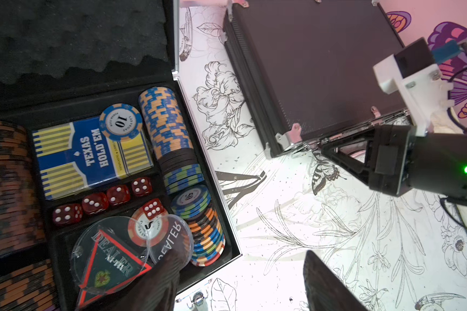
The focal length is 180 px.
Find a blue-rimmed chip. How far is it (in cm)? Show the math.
Pixel: (119, 119)
Edge pixels: (120, 103), (120, 141)
Apparent size = 141 − 103 = 38 px
Physical size ≈ 3.8 cm
Depth = focal length × physical size ÷ apparent size = 180 × 3.8 ÷ 38 = 18.0 cm
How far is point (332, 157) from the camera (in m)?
0.246
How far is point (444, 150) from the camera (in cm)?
16.4
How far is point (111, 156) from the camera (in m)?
0.179
